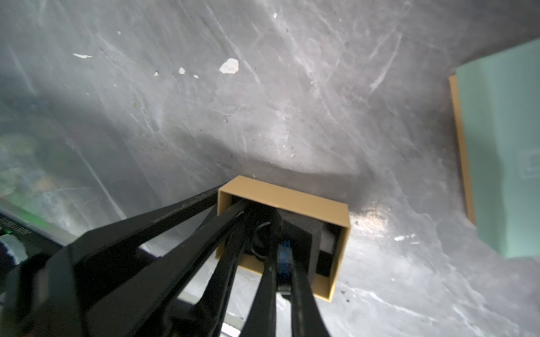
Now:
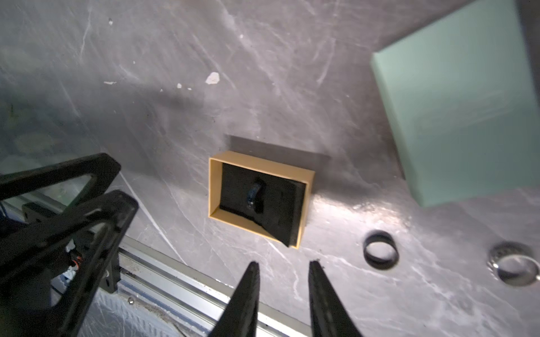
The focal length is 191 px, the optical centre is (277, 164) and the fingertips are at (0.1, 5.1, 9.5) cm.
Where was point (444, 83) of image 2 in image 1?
out of view
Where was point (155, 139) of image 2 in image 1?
[143, 135]
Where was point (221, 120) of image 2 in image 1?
[237, 120]
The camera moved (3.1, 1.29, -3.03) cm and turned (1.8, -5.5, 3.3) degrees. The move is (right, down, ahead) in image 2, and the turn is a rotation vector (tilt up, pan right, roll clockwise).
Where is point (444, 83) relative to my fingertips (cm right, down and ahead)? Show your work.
Same point in image 1: out of view, so can't triangulate
Estimated depth ≈ 8.6 cm
Right of the camera ≈ 7.6 cm
Down from the camera ≈ -3.4 cm
Offset = (right, down, depth) - fingertips = (7.6, -3.4, 8.6) - (0.1, 5.1, 9.5) = (7.5, -8.5, -0.9) cm
Is that point where the fingertips would close? no
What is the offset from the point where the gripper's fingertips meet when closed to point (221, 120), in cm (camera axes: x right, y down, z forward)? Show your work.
Same point in image 1: (237, 120)
Lens distortion: small
Corrected for the turn = (237, 120) rotated by (-1.8, 5.5, -3.3) degrees = (254, 129)
Shift in x = 254 - 221 = 33 px
Pixels from centre = 254 - 277 = -23 px
Depth = (focal length · move right - pixels from centre · move ahead) / shift = (191 · 3.1 - (-23) · (-3.03)) / 33 = (592.1 - 69.69) / 33 = 522.41 / 33 = 15.8 cm
Right of the camera ≈ -4.7 cm
Down from the camera ≈ -3.4 cm
Offset = (right, down, depth) - fingertips = (-4.7, -3.4, 15.8) - (0.1, 5.1, 9.5) = (-4.8, -8.5, 6.3) cm
Is that point where the fingertips would close? no
